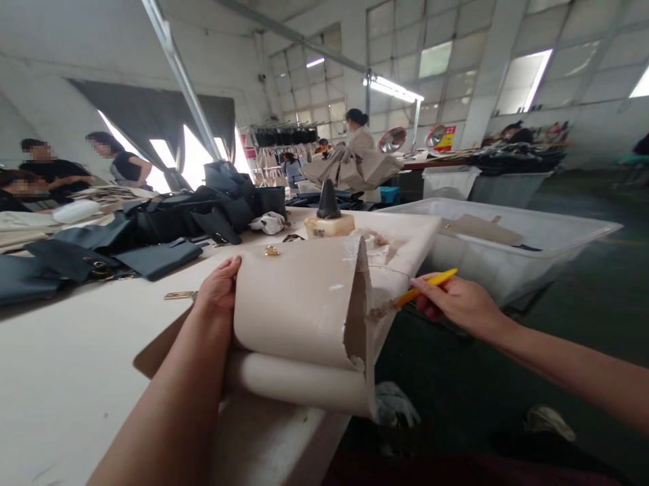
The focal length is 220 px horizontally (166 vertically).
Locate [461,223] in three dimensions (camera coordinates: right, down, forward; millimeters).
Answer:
(725, -137, 1211)

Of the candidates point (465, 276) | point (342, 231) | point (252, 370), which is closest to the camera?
point (252, 370)

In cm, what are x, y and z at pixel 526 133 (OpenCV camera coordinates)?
(558.3, -404.0, 649.5)

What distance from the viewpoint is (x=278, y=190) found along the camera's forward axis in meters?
0.942

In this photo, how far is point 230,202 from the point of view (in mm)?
779

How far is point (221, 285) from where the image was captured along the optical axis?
0.953 ft

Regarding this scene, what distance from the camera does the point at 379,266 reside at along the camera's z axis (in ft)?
1.728

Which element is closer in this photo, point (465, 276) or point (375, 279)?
point (375, 279)

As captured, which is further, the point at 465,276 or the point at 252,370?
the point at 465,276

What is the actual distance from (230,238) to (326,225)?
35.9 centimetres

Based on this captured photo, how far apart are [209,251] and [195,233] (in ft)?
0.745

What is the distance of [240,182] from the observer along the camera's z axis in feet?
2.625

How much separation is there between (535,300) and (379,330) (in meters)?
1.281

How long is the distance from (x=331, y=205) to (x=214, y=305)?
0.438 m

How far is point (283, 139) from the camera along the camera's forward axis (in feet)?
20.397

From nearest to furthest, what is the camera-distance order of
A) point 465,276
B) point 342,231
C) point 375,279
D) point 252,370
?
point 252,370, point 375,279, point 342,231, point 465,276

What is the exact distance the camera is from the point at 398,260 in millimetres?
543

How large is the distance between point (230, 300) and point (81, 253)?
0.616 m

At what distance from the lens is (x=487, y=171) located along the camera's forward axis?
2.674 m

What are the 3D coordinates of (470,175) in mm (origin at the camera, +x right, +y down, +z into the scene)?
(1563, -969, 2461)

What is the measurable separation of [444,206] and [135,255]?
154.2cm

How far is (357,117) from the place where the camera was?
2190 millimetres
